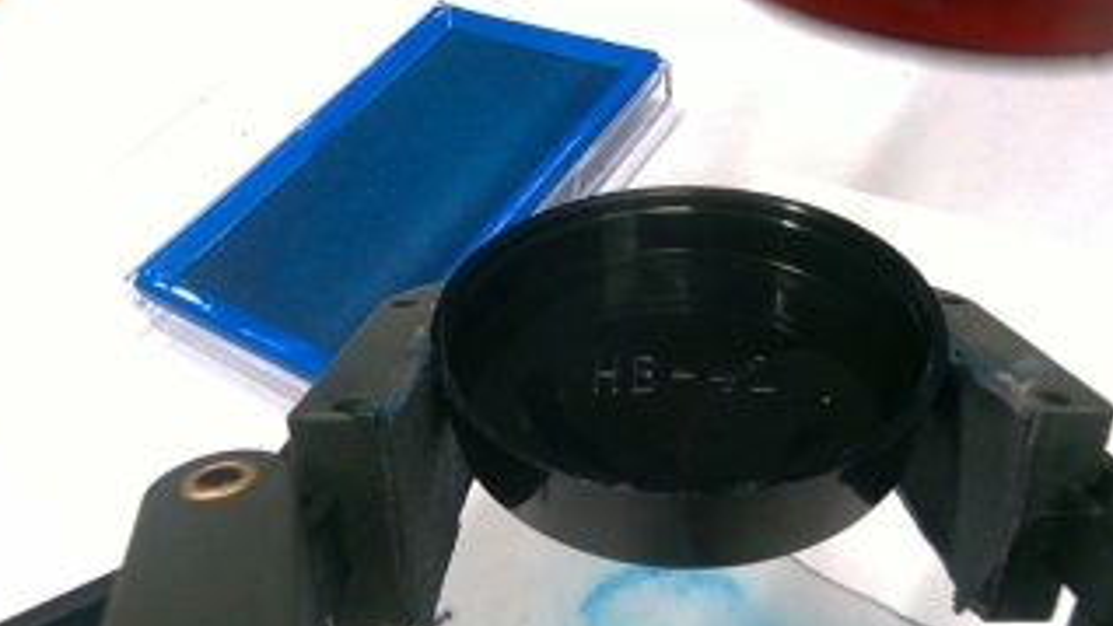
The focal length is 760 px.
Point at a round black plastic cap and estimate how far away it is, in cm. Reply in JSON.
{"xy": [691, 333], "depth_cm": 10.2}
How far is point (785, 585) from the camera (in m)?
0.145
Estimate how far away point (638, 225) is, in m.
0.105
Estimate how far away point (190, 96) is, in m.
0.267
